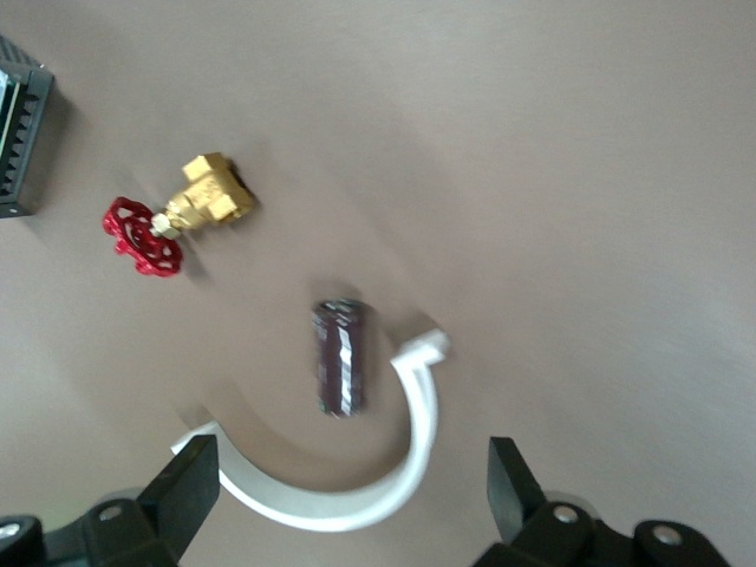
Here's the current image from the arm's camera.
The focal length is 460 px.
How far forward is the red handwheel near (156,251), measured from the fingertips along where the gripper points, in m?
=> The red handwheel near (156,251) is 0.104m ahead.
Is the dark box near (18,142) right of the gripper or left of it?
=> The answer is left.
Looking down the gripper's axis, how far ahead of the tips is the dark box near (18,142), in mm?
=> That'd be 122mm.
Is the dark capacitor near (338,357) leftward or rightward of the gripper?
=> From what I can see, left.
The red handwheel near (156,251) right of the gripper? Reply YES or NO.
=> NO
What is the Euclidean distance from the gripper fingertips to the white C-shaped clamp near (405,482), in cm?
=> Around 11.4cm, I'd say.
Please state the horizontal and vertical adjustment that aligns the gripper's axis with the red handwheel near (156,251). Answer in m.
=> In the gripper's own frame, pointing the fingers straight at the red handwheel near (156,251) calls for a shift of 0.119m to the left and 0.075m up.
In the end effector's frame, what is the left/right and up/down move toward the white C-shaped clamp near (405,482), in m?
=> The gripper should go 0.024m to the right and 0.058m down.
